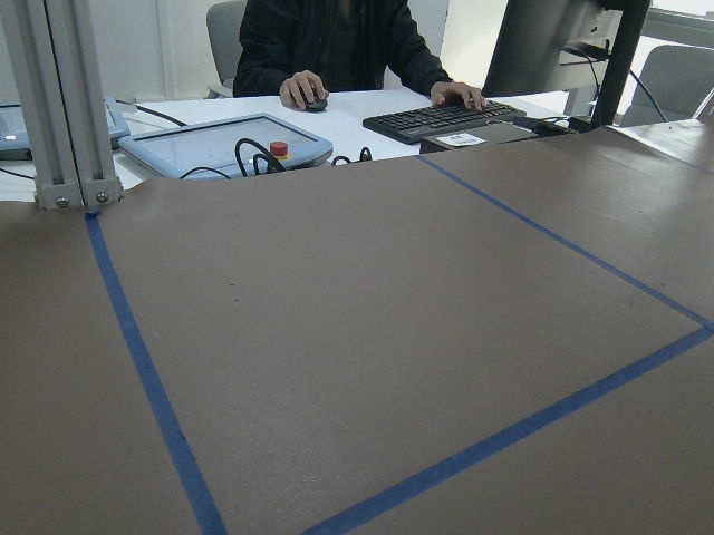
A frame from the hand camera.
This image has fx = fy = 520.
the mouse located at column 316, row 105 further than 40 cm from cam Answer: Yes.
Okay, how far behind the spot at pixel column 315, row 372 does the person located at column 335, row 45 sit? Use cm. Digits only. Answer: 93.9
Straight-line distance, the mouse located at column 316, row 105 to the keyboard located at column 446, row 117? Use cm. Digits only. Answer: 28.5
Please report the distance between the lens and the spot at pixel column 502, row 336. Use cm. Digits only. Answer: 37.3
